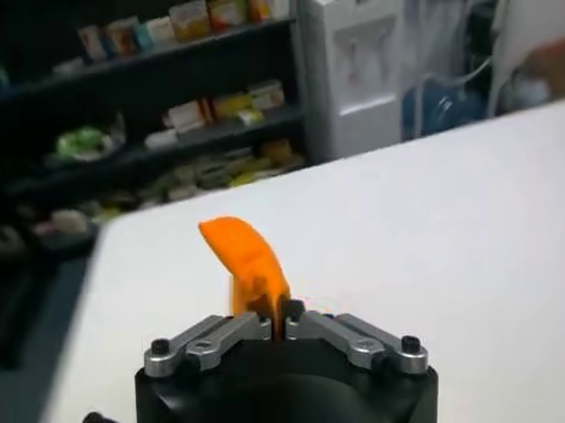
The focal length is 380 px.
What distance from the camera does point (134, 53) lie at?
57.88 inches

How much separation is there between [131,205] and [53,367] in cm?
81.6

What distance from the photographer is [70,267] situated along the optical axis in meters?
1.793

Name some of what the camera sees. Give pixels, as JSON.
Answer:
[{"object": "T-shirt", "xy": [250, 269]}]

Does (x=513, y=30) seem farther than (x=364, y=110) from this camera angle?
Yes

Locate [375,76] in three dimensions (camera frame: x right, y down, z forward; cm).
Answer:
(36.1, -52.7, 152.3)

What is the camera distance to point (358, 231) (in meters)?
0.534

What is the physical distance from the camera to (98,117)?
1.696 metres

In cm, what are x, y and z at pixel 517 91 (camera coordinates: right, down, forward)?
(113.6, -58.3, 193.8)

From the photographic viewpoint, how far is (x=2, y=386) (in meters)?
1.313

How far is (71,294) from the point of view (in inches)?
64.76

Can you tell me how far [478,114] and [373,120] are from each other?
53.4 cm

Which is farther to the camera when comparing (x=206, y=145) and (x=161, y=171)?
(x=161, y=171)

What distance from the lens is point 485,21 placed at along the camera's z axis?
1674mm

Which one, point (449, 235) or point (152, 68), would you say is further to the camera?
point (152, 68)

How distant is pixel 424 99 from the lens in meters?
1.762

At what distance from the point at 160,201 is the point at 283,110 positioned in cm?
75.8

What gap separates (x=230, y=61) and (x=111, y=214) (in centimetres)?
94.8
